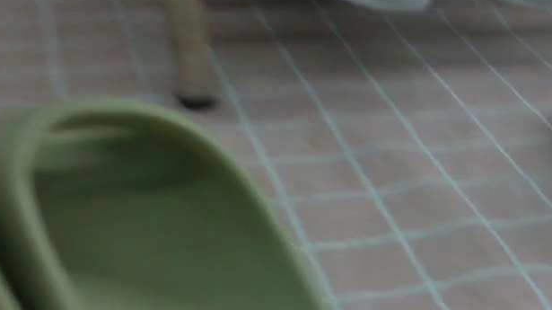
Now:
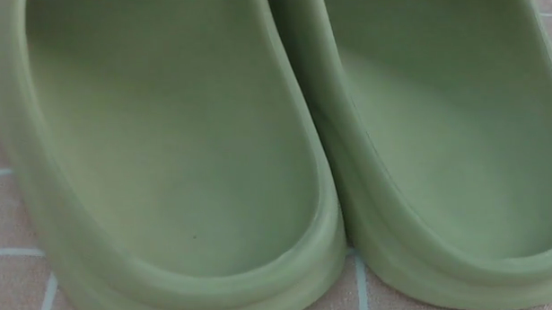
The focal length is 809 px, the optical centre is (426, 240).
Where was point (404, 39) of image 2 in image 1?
[148, 254]
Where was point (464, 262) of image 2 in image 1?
out of view
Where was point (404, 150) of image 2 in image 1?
out of view
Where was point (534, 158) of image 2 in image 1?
out of view
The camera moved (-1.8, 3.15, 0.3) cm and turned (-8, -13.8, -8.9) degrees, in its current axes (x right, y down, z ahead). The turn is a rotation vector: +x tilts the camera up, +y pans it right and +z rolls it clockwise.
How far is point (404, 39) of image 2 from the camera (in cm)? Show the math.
In image 1: (148, 254)
Lens distortion: small
With the camera's turn undone = (148, 254) rotated by (8, 13.8, 8.9) degrees = (360, 116)
Parallax in y = 116 - 39 = 77 px
Pixels from centre = 116 - 240 = -124 px
Depth = (focal length * move down - pixels from centre * move ahead) / parallax = (809 * 3.15 - (-124) * 0.3) / 77 = (2548.35 - (-37.2)) / 77 = 2585.55 / 77 = 33.6 cm
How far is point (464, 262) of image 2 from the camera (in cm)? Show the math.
In image 1: out of view, so can't triangulate
Depth ≈ 25.0 cm
